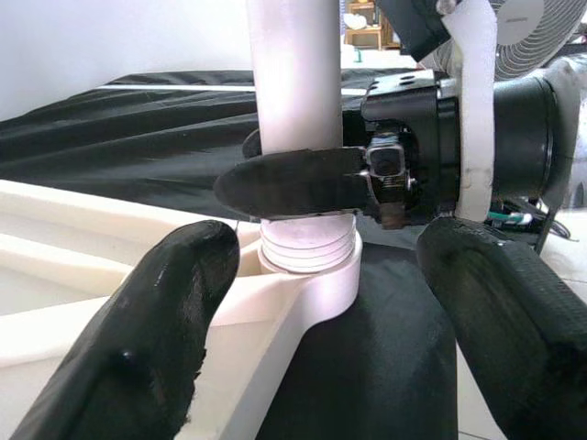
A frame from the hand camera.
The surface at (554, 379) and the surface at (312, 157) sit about 9.6 cm from each other.
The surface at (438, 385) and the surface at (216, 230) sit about 13.1 cm from each other.
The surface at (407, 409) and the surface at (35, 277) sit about 21.0 cm from each other.
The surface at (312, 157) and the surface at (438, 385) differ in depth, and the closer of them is the surface at (312, 157).
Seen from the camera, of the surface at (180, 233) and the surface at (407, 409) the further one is the surface at (407, 409).
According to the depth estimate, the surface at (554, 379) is 5.6 cm from the camera.
